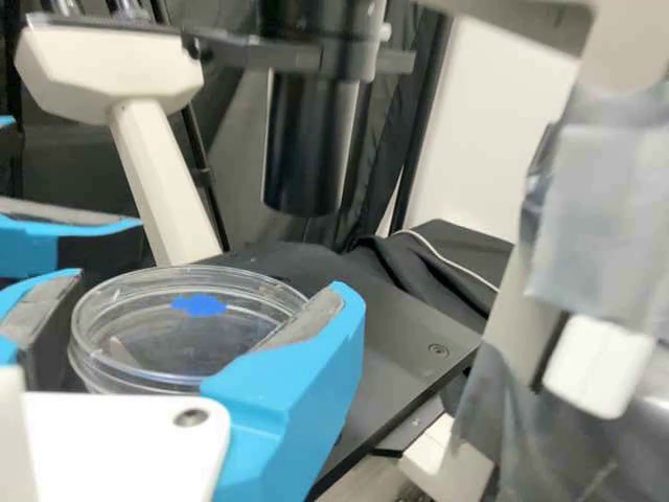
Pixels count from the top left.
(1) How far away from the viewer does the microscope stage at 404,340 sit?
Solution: 28.9 cm.
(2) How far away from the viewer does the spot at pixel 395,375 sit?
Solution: 25.9 cm.
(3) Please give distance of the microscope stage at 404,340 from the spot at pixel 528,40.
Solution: 18.5 cm.
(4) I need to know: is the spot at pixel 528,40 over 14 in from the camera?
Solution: No.
